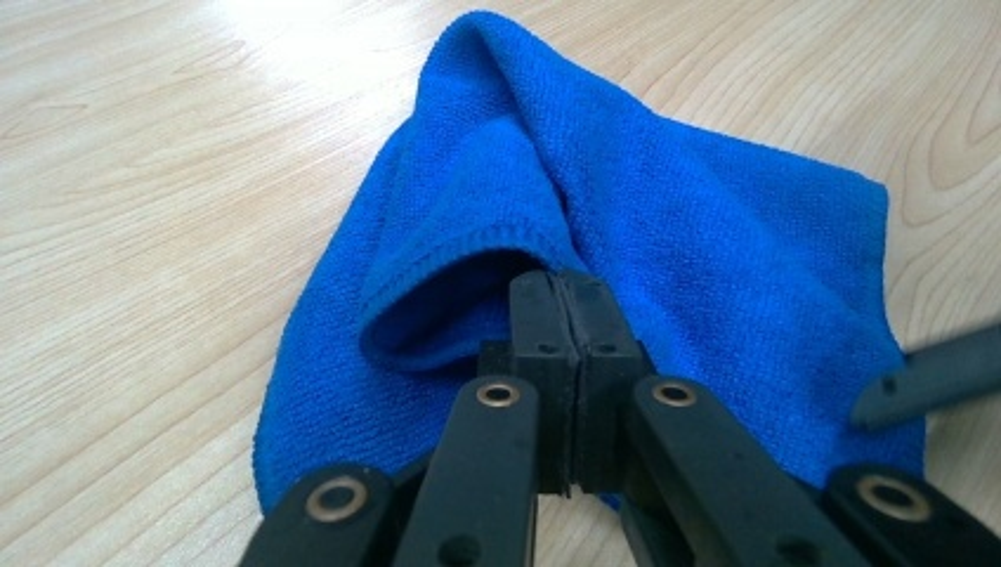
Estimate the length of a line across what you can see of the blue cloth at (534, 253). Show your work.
True size ≈ 17.2 cm
Edges: (319, 263), (883, 237)
Apparent size = √((883 − 319)² + (263 − 237)²) = 565 px
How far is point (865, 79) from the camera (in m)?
0.24
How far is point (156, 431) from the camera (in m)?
0.14
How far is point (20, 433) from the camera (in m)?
0.14
